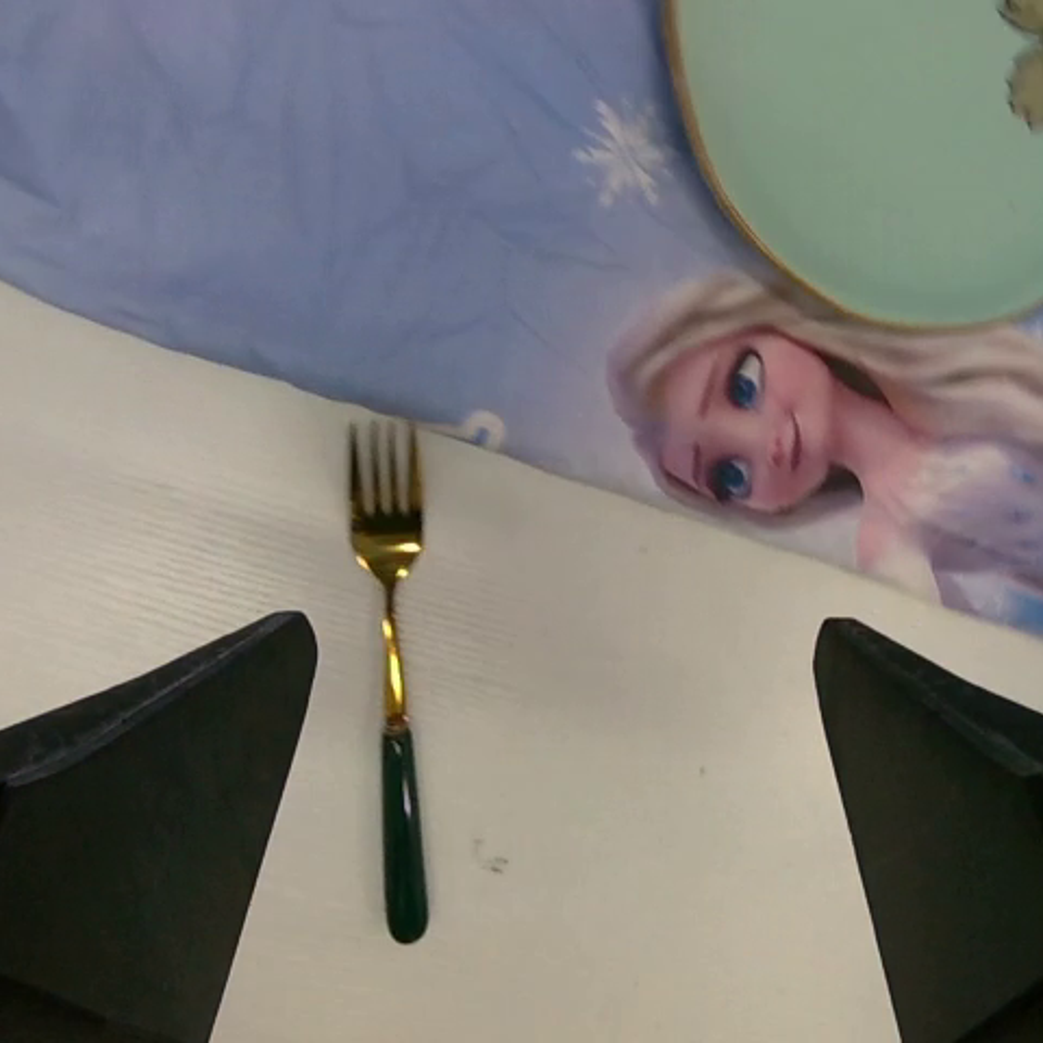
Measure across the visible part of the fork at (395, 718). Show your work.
Real span: about 18.6 cm
Opposite edges: (382, 424), (405, 941)
Apparent span = sqrt((405 - 382)^2 + (941 - 424)^2) = 518 px
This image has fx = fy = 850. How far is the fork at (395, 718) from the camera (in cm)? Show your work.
Depth = focal length * real span / apparent span = 850 * 18.6 / 518 = 30.5 cm
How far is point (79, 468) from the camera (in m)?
0.257
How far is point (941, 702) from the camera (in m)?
0.100
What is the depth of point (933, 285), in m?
0.299
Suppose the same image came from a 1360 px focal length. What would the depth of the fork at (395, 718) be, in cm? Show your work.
Depth = focal length * real span / apparent span = 1360 * 18.6 / 518 = 48.8 cm
